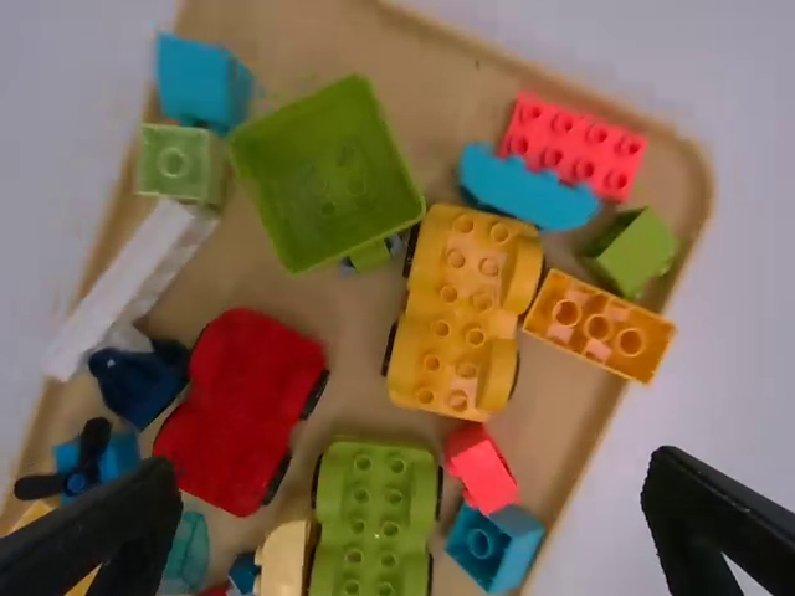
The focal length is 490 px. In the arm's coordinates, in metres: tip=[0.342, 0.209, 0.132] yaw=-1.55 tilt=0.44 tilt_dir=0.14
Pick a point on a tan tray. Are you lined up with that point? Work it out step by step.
Tan tray: at (559, 422)
Spot straight below the gripper: (426, 371)
Error right in the image ≈ 0.068 m
Error up in the image ≈ -0.031 m
Image right, in the arm's axes = (cos(yaw), sin(yaw)) = (cos(-1.55), sin(-1.55)) = (0.021, -1.000)
Image up, in the arm's axes = (-sin(yaw), cos(yaw)) = (1.000, 0.021)
Move = error right × image right + error up × image up = 0.068 × (0.021, -1.000) + (-0.031) × (1.000, 0.021) = (-0.030, -0.069) m
Target = tip + move = (0.342, 0.209) + (-0.030, -0.069) = (0.312, 0.140) m
Length of the move = √((-0.030)² + (-0.069)²) = 0.075 m
Lined up (within 0.02 m)? 0.075 ≥ 0.02, so no
